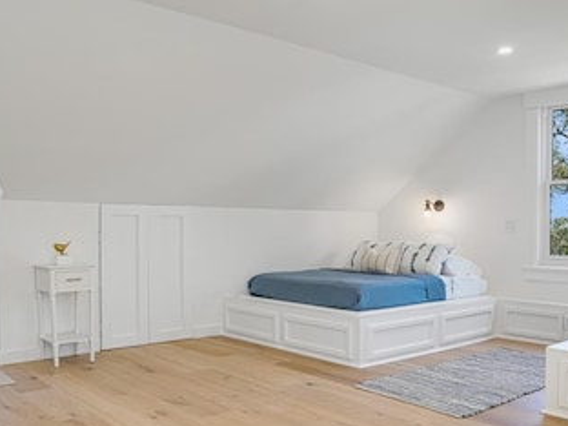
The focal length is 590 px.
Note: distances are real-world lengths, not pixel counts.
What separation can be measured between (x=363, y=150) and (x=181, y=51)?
2.51 meters

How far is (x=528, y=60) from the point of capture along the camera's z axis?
15.5 feet

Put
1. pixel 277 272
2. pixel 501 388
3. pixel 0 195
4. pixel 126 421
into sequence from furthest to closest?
pixel 277 272 → pixel 0 195 → pixel 501 388 → pixel 126 421

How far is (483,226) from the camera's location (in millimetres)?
6143

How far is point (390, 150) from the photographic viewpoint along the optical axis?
6.15 meters

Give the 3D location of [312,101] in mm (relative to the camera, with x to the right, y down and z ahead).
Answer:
(231, -916, 4965)

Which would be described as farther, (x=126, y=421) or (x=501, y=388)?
(x=501, y=388)

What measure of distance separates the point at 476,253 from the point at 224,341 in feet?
9.14

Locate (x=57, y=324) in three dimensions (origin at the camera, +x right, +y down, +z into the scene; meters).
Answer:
(-1.80, 0.90, 4.59)

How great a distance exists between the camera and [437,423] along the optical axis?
315 cm

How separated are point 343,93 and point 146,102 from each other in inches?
66.2

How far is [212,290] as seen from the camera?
18.7ft

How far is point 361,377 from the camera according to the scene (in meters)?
4.12

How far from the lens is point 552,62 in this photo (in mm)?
4760

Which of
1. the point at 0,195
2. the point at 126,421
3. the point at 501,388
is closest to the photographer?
the point at 126,421

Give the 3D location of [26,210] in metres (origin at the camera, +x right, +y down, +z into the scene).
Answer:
(-2.04, -0.01, 4.64)

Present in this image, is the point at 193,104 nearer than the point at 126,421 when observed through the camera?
No

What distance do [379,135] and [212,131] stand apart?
72.9 inches

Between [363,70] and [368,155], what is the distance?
1.38 m

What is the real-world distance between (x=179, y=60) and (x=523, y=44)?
242 cm

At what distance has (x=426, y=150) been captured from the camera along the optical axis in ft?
21.1

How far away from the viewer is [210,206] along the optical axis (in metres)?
5.72
